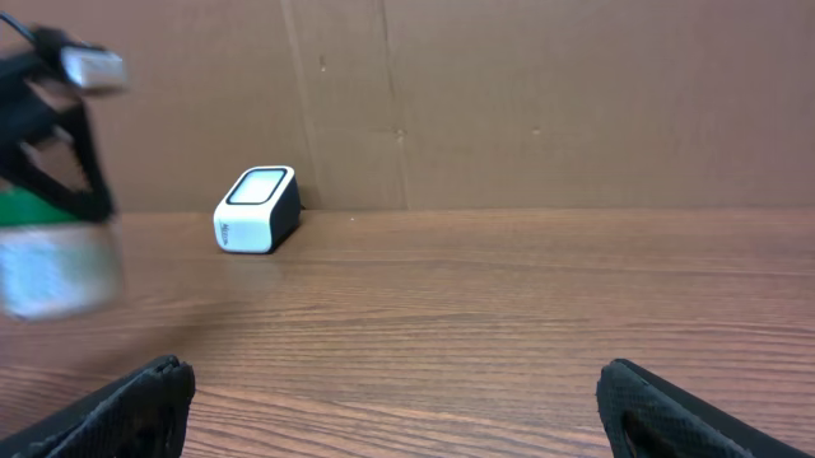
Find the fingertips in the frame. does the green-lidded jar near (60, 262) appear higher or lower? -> higher
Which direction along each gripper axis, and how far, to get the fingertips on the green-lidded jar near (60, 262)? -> left by 21.8 centimeters, down by 5.7 centimeters and forward by 15.3 centimeters
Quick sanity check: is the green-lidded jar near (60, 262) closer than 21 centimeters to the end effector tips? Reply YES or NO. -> NO
